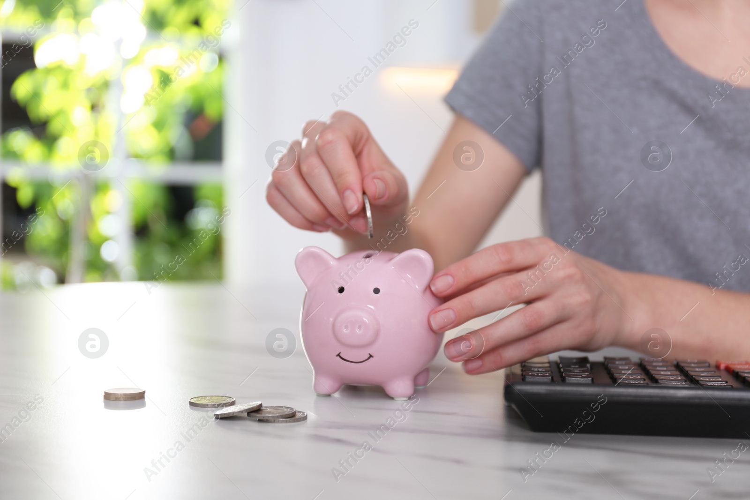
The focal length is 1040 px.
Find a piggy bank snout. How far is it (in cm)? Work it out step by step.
Location: (356, 327)
Edge pixels: (333, 327), (379, 328)
Size in pixels = sqrt((379 - 333)^2 + (328 - 327)^2) = 46 px
Real size ≈ 2.7 cm
Depth = focal length * real size / size in pixels = 1040 * 2.7 / 46 = 61.0 cm
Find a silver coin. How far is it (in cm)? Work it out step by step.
Location: (238, 409)
Edge pixels: (213, 414), (262, 404)
Size in pixels = sqrt((262 - 213)^2 + (414 - 404)^2) = 50 px
Real size ≈ 2.6 cm
Depth = focal length * real size / size in pixels = 1040 * 2.6 / 50 = 54.1 cm
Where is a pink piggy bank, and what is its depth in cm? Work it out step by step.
Location: (368, 318)
Edge pixels: (316, 247), (406, 398)
Size in pixels = sqrt((406 - 316)^2 + (398 - 247)^2) = 176 px
Real size ≈ 10.2 cm
Depth = focal length * real size / size in pixels = 1040 * 10.2 / 176 = 60.3 cm
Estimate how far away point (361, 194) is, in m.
0.66
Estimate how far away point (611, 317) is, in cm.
67.0
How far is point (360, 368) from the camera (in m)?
0.60
